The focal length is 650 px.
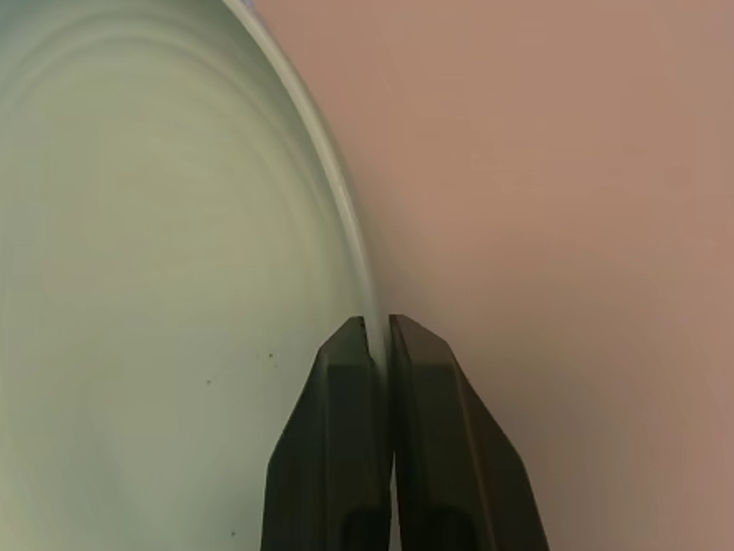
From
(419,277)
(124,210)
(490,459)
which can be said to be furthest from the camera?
(419,277)

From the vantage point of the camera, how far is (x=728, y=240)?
182mm

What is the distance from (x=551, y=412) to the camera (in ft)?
0.618

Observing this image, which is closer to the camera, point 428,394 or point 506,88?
point 428,394

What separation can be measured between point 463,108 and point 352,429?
164 mm

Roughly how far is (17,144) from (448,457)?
157mm

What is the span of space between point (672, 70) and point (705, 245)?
0.182ft

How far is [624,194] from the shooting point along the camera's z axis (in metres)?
0.197

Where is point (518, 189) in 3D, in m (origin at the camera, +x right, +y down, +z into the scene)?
(0.047, -0.027, 0.210)

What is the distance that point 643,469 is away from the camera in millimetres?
174

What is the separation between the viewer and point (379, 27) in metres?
0.257

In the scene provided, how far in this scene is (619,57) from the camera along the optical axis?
20.9cm

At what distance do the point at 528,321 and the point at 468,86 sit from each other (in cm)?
8.7

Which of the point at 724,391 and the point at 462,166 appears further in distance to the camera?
the point at 462,166

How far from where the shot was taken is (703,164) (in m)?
0.191

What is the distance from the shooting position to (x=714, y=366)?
0.174 m

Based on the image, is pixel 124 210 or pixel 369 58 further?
pixel 369 58

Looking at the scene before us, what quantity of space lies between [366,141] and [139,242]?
0.346 ft

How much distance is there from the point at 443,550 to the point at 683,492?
11.3 cm

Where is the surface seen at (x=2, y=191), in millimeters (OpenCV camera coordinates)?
(-106, -25, 184)

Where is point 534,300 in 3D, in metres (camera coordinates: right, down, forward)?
(0.050, 0.008, 0.198)

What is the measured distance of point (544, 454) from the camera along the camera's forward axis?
0.612 feet

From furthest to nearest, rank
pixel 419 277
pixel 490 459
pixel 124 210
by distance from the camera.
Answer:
pixel 419 277, pixel 124 210, pixel 490 459
